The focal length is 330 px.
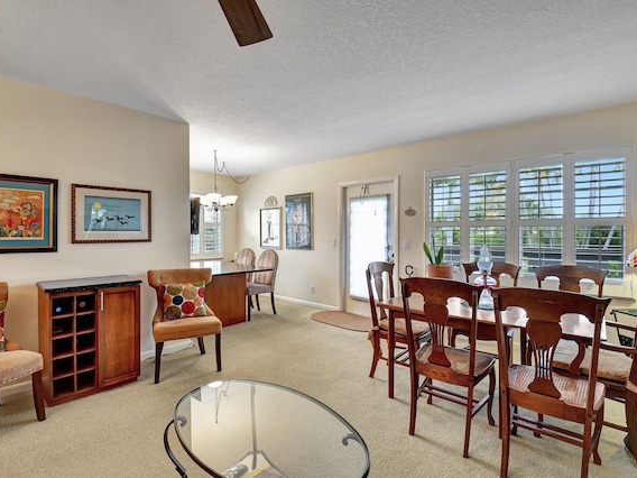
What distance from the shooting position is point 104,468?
176cm

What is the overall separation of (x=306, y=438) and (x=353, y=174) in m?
4.00

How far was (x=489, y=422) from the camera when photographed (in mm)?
2263

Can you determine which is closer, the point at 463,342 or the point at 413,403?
the point at 413,403

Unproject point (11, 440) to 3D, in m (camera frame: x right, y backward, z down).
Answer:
(-1.91, -1.98, 1.25)

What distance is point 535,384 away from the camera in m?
1.73

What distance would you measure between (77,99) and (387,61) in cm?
267

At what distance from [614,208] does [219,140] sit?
169 inches

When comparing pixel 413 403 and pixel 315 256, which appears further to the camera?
pixel 315 256

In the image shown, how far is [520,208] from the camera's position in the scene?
3.68m

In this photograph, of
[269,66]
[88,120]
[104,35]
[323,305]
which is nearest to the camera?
[104,35]

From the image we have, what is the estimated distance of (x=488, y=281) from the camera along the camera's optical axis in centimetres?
294

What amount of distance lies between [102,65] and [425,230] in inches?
147

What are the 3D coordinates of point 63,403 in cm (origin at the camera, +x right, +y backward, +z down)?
(-192, -241, 124)

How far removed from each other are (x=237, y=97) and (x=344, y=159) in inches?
102

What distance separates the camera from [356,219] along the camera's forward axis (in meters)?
5.20

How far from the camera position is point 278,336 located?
4071 millimetres

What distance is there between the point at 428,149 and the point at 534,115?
3.90ft

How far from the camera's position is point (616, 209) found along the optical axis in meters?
3.21

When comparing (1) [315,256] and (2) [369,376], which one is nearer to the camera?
(2) [369,376]

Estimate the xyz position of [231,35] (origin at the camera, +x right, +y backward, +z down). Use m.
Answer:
(-0.53, -2.00, -1.25)

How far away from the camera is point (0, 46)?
2073 mm

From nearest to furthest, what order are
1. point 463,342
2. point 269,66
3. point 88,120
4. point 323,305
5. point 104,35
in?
1. point 104,35
2. point 269,66
3. point 88,120
4. point 463,342
5. point 323,305
